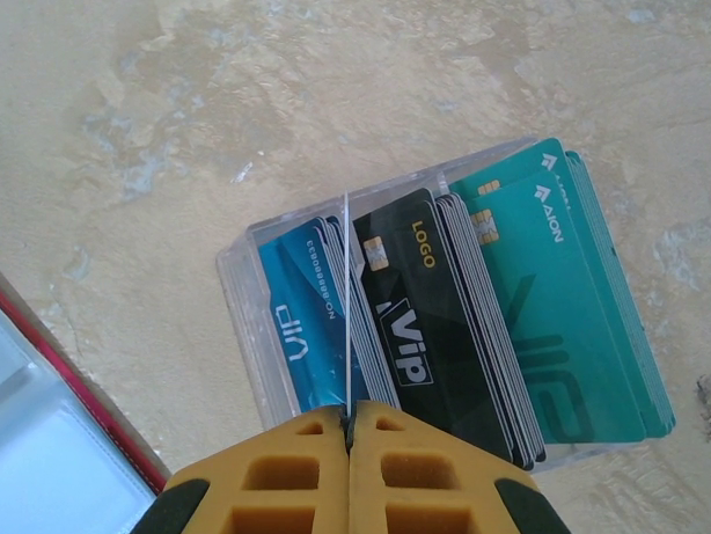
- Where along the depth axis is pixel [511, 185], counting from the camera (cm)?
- 14.6cm.
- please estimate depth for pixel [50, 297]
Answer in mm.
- Its depth is about 183mm.
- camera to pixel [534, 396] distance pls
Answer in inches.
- Pixel [534, 396] sits about 6.0in away.
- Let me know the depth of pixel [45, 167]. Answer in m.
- The camera is 0.188m from pixel [45, 167].
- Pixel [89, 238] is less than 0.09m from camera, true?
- No
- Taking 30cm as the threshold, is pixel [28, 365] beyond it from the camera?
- No
